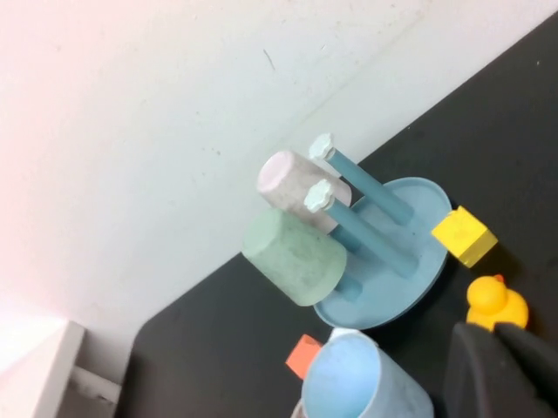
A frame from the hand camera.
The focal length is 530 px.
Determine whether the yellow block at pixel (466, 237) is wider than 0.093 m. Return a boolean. False
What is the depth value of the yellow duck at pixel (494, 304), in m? 0.349
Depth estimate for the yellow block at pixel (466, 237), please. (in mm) 397
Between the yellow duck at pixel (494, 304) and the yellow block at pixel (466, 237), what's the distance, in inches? 2.5
